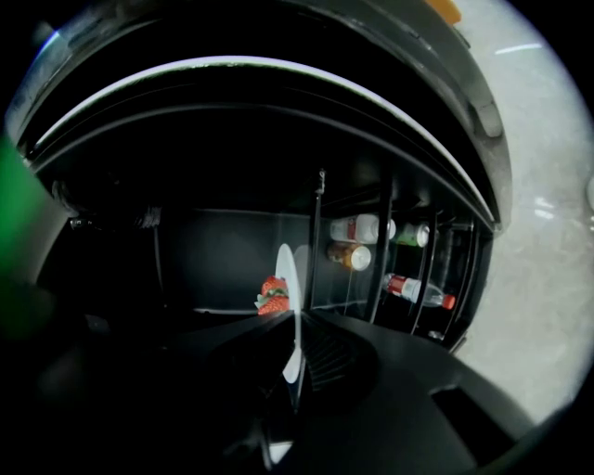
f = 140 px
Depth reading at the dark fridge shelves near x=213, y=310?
31.6 cm
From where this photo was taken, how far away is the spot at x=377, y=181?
10.6 cm
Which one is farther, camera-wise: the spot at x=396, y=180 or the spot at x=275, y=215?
the spot at x=275, y=215
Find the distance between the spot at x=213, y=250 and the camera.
30.4 cm
